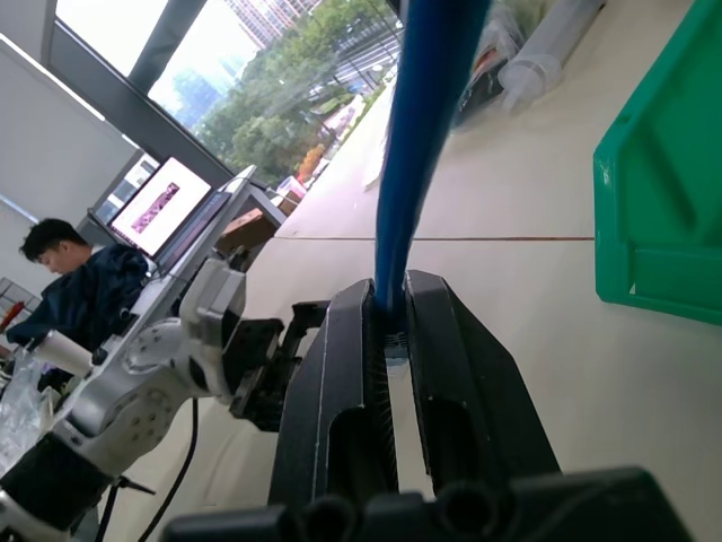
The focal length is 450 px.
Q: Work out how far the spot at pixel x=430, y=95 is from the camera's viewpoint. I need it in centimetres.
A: about 5.3 centimetres
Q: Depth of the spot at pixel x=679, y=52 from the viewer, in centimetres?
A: about 17.9 centimetres
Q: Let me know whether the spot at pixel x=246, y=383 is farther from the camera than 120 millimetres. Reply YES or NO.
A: YES
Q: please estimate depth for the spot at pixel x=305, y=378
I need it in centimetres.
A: about 7.1 centimetres
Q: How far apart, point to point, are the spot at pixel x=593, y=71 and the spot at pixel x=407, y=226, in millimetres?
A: about 412 millimetres
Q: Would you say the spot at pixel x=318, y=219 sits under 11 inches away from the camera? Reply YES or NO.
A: NO
